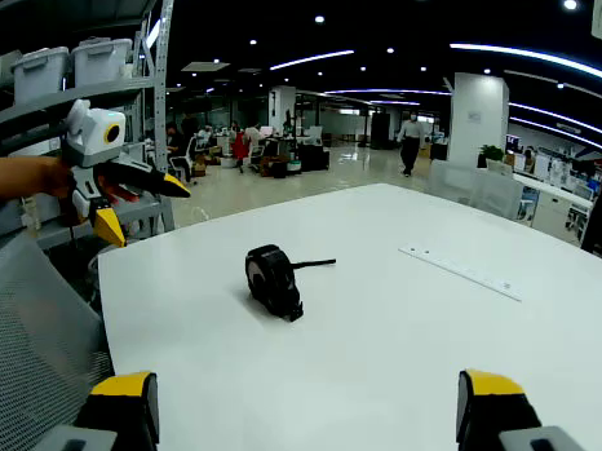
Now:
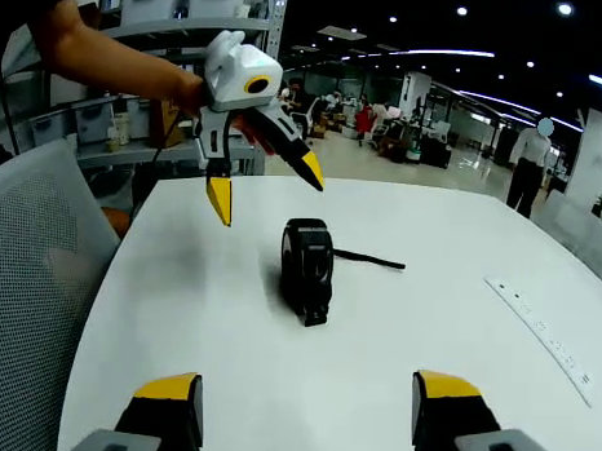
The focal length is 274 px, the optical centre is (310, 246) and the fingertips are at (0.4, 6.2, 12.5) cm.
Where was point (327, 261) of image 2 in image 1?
[290, 271]
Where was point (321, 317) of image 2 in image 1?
[300, 311]
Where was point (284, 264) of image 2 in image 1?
[254, 286]
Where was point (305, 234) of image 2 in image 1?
[269, 257]
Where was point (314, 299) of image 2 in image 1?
[289, 301]
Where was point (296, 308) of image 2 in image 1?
[278, 312]
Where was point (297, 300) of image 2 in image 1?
[278, 306]
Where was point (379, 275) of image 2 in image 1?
[319, 273]
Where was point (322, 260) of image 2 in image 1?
[287, 271]
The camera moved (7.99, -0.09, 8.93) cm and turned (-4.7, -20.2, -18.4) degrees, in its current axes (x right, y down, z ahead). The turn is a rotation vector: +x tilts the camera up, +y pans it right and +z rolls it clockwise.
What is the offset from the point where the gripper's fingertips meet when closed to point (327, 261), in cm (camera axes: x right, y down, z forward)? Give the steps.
In image 1: (290, 271)
Lens distortion: small
With the camera's turn undone = (290, 271) rotated by (4.7, 20.2, 18.4) degrees = (383, 257)
Parallax in x = 383 - 327 = 56 px
Pixels from centre = 383 - 310 = 73 px
Depth = (focal length * move right - pixels from centre * move ahead) / parallax = (274 * 7.99 - 73 * 8.93) / 56 = (2189.26 - 651.89) / 56 = 1537.37 / 56 = 27.5 cm
Right of the camera = (x - centre x) * depth / focal length = (327 - 310) * 27.5 / 274 = 1.7 cm
Down from the camera = (y - centre y) * depth / focal length = (261 - 246) * 27.5 / 274 = 1.5 cm
Offset = (right, down, depth) - fingertips = (1.7, 1.5, 27.5) - (0.4, 6.2, 12.5) = (1.3, -4.7, 15.0) cm
If I closed now, would that point be between the fingertips? no
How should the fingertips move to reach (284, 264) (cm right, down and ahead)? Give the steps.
In image 1: (254, 286)
Lens distortion: small
With the camera's turn undone = (254, 286) rotated by (4.7, 20.2, 18.4) degrees = (344, 259)
Parallax in x = 344 - 284 = 60 px
Pixels from centre = 344 - 310 = 34 px
Depth = (focal length * move right - pixels from centre * move ahead) / parallax = (274 * 7.99 - 34 * 8.93) / 60 = (2189.26 - 303.62) / 60 = 1885.64 / 60 = 31.4 cm
Right of the camera = (x - centre x) * depth / focal length = (284 - 310) * 31.4 / 274 = -3.0 cm
Down from the camera = (y - centre y) * depth / focal length = (264 - 246) * 31.4 / 274 = 2.1 cm
Offset = (right, down, depth) - fingertips = (-3.0, 2.1, 31.4) - (0.4, 6.2, 12.5) = (-3.4, -4.1, 18.9) cm
If I closed now, would that point be between the fingertips? no
